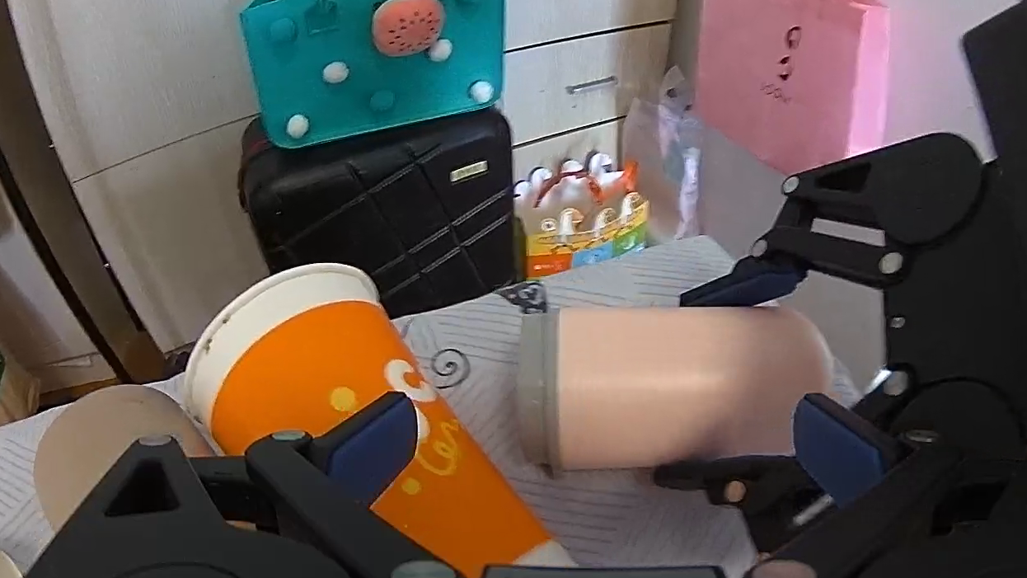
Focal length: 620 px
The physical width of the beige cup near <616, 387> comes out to 2 in.
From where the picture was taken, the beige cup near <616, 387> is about 8 in away.
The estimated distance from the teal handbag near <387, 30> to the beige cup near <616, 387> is 20 in.
